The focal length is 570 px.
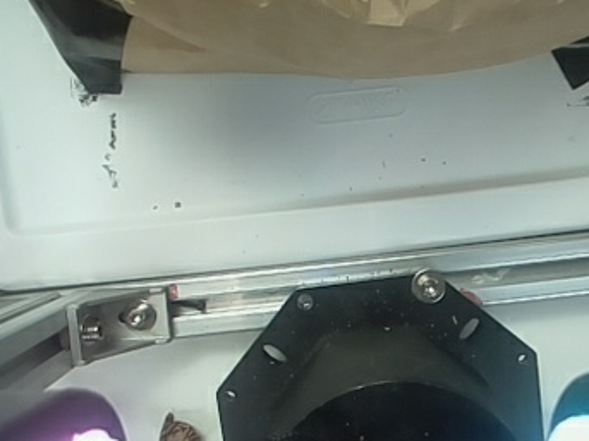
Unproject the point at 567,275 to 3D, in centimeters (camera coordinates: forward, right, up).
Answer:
(26.0, 12.9, -2.6)

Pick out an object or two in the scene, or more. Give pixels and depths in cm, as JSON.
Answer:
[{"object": "aluminium rail", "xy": [485, 271], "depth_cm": 26.4}, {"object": "white plastic lid", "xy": [363, 153], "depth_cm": 26.9}]

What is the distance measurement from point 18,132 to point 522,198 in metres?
0.246

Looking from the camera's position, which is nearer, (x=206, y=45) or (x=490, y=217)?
(x=206, y=45)

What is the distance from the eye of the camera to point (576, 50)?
25.1 centimetres

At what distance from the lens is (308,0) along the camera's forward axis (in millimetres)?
141

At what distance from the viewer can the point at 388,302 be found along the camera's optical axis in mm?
258

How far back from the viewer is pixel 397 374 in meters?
0.201

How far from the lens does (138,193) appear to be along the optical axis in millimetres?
276

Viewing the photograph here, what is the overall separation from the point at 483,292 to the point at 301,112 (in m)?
0.121

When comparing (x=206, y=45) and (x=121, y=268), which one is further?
(x=121, y=268)

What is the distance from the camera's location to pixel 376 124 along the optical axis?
0.269 metres

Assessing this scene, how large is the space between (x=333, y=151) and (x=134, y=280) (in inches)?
4.52

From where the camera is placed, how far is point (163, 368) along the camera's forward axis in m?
0.295

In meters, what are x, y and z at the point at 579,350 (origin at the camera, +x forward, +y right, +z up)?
(0.270, 0.141, -0.064)

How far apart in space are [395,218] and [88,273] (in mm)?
150

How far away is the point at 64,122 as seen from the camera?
279mm
